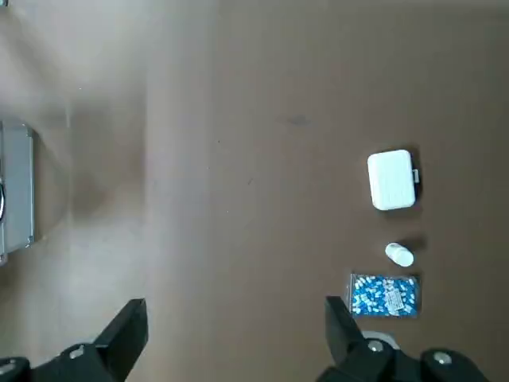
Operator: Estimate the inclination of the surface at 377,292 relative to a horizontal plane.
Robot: 4°.
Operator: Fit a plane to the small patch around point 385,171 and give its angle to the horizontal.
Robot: 7°.
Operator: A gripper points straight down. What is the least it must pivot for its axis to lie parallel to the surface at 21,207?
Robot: 2°.
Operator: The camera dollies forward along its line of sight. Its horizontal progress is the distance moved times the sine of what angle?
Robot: 5°.
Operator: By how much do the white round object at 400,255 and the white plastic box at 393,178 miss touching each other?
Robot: 71 mm.
